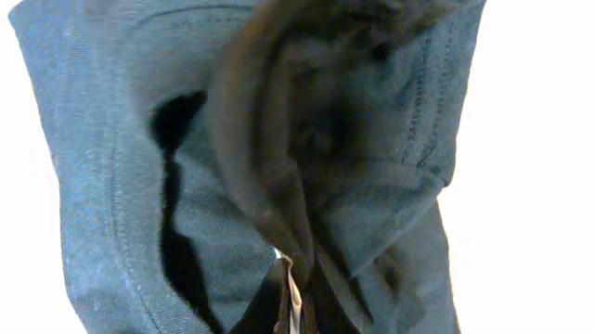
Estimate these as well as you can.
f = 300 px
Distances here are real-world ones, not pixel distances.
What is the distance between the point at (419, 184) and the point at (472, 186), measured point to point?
about 2.8 cm
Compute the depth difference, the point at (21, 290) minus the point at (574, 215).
about 2.6 cm
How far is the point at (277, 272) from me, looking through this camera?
about 8.1 cm
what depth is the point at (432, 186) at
about 16.1 cm
